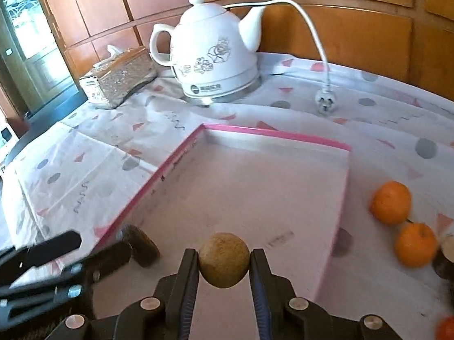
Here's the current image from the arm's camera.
Using the tan round fruit at <225, 253> as the baseline, is the tray at <273, 188> closer to the camera or farther from it?
farther
Would the tan round fruit at <225, 253> be narrow enough to fit between fingers spread 5 centimeters apart?
Yep
With the tan round fruit at <225, 253> as the fixed target, is the tray at <273, 188> moved down or up in the image?
down
